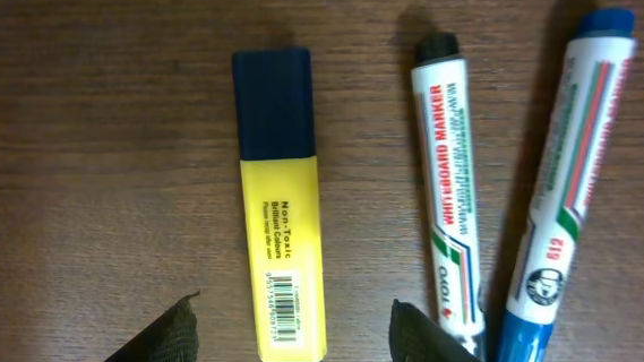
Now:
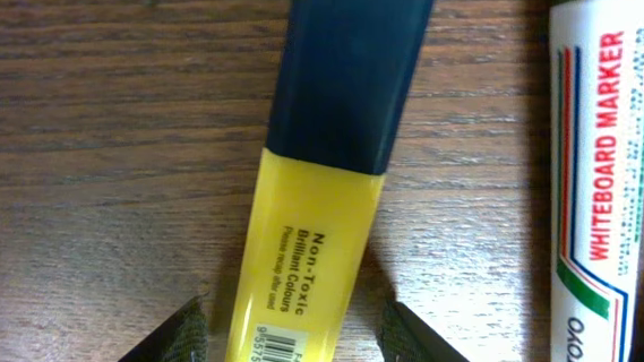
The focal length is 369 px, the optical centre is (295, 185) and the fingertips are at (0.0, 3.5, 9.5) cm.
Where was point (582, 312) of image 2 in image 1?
[445, 262]
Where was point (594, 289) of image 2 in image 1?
[450, 245]
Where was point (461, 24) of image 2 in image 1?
[363, 77]
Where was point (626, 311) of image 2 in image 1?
[470, 259]
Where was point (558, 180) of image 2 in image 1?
[426, 175]
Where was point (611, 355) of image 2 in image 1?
[465, 291]
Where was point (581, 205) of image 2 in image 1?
[435, 189]
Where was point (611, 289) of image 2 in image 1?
[459, 244]
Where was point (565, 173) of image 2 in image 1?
[427, 170]
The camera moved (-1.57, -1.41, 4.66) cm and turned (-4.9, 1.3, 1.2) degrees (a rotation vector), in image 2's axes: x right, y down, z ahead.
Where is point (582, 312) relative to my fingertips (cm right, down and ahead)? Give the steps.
In image 1: (445, 262)
Lens distortion: small
Corrected for the turn = (445, 262) rotated by (4.9, -1.3, -1.2) degrees = (435, 226)
Parallax in x = 435 - 582 = -147 px
Pixels from centre = 435 - 295 = 140 px
Depth = (focal length * move right - pixels from centre * move ahead) / parallax = (369 * (-1.57) - 140 * 4.66) / (-147) = (-579.33 - 652.4) / (-147) = -1231.73 / (-147) = 8.4 cm
Right of the camera = (x - centre x) * depth / focal length = (582 - 295) * 8.4 / 369 = 6.5 cm
Down from the camera = (y - centre y) * depth / focal length = (312 - 185) * 8.4 / 369 = 2.9 cm
Offset = (right, down, depth) - fingertips = (6.5, 2.9, 8.4) - (0.0, 3.5, 9.5) = (6.5, -0.6, -1.1) cm
Between the fingers? no
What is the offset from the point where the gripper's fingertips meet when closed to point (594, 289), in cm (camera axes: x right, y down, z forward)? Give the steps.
In image 1: (450, 245)
Lens distortion: small
Corrected for the turn = (450, 245) rotated by (4.9, -1.3, -1.2) degrees = (440, 209)
Parallax in x = 440 - 594 = -154 px
Pixels from centre = 440 - 295 = 145 px
Depth = (focal length * move right - pixels from centre * move ahead) / parallax = (369 * (-1.57) - 145 * 4.66) / (-154) = (-579.33 - 675.7) / (-154) = -1255.03 / (-154) = 8.1 cm
Right of the camera = (x - centre x) * depth / focal length = (594 - 295) * 8.1 / 369 = 6.6 cm
Down from the camera = (y - centre y) * depth / focal length = (289 - 185) * 8.1 / 369 = 2.3 cm
Offset = (right, down, depth) - fingertips = (6.6, 2.3, 8.1) - (0.0, 3.5, 9.5) = (6.6, -1.2, -1.4) cm
Between the fingers? no
